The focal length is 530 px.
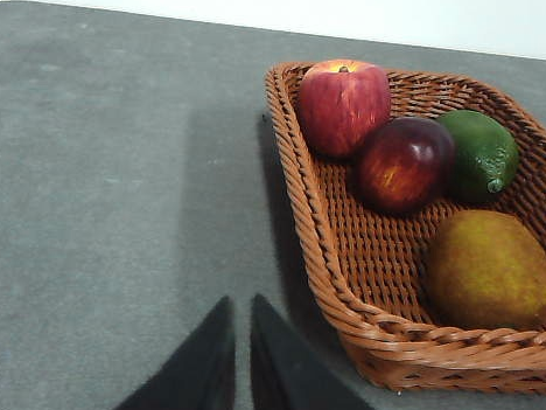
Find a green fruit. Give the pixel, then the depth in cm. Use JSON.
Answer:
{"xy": [480, 153], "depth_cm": 35.9}

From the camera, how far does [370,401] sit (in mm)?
249

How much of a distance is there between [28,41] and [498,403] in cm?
54.0

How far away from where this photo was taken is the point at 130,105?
0.46 meters

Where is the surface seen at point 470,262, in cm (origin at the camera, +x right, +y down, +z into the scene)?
(9.6, 2.8, 26.5)

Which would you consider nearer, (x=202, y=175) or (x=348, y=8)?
(x=202, y=175)

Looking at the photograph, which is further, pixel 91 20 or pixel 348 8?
pixel 348 8

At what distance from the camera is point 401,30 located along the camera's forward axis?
0.74 metres

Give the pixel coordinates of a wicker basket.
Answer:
[350, 290]

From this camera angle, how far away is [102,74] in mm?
508

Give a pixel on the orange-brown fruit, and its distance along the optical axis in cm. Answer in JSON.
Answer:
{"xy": [489, 268], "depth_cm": 26.0}

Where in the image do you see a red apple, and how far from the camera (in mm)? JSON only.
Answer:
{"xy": [343, 105], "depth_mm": 369}

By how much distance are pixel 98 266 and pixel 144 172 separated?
103 millimetres

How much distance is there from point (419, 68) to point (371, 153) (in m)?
0.37

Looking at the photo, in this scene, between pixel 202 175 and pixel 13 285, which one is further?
pixel 202 175

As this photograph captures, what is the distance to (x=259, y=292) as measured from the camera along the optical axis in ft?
0.96

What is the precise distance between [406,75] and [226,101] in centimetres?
16.5

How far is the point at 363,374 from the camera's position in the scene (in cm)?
25.3

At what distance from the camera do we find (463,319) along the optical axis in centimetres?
26.5

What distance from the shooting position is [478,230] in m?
0.28

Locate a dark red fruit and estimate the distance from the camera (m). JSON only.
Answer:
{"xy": [400, 162], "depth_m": 0.331}

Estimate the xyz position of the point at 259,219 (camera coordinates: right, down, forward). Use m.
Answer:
(-0.009, 0.009, 0.352)
